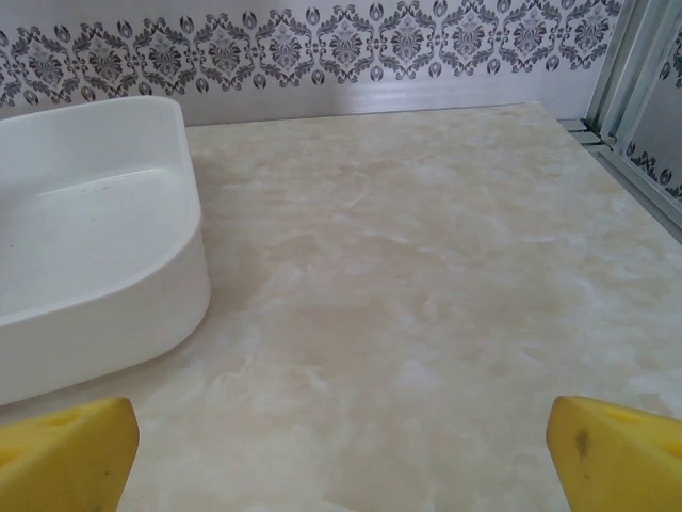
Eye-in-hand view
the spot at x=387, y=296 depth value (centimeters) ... 25.0
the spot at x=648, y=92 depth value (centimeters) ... 40.5
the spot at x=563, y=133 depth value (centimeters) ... 39.3
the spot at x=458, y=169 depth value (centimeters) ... 35.5
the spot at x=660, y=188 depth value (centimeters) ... 38.6
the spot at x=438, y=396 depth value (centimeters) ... 20.0
